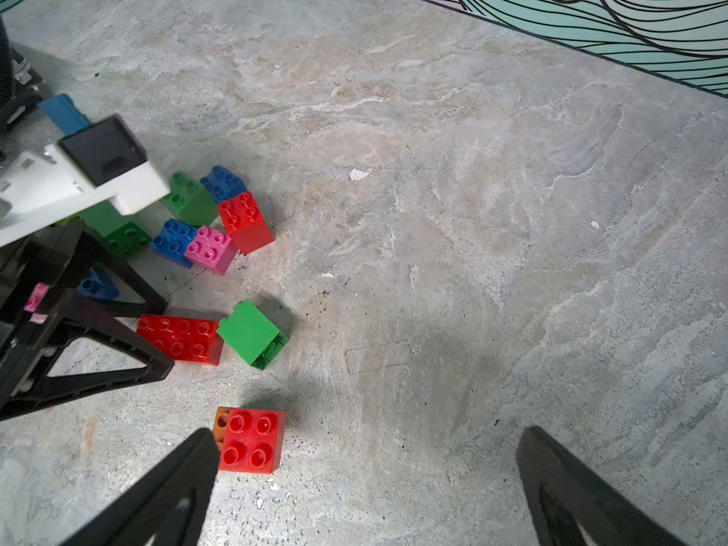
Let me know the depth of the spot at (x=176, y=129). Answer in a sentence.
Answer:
The spot at (x=176, y=129) sits about 0.347 m away.
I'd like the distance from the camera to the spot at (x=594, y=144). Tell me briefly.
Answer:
Around 0.362 m.
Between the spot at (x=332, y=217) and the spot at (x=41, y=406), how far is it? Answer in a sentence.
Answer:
I get 0.237 m.
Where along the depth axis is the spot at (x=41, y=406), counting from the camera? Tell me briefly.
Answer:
Close to 0.165 m.
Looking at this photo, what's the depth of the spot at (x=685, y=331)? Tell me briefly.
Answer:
0.281 m from the camera.
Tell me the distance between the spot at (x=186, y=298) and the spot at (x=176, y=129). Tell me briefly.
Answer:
Close to 0.197 m.
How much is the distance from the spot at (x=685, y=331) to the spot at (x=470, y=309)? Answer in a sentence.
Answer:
That's roughly 0.196 m.
